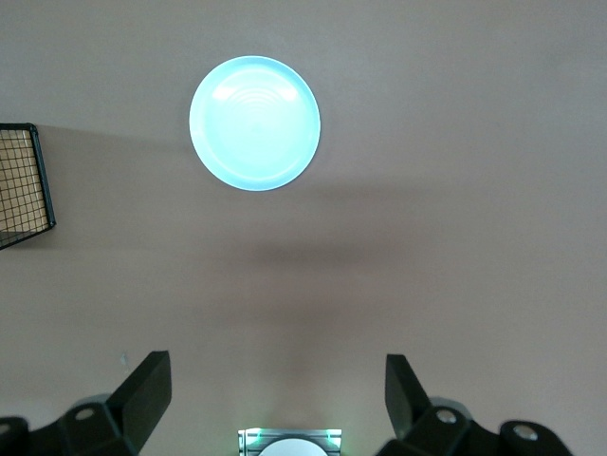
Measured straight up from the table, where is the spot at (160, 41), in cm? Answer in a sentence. It's 0.0 cm up.
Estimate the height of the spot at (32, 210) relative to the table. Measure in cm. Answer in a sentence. It's 2.0 cm up.
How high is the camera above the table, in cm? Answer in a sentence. The camera is at 56.0 cm.
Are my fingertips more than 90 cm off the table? no
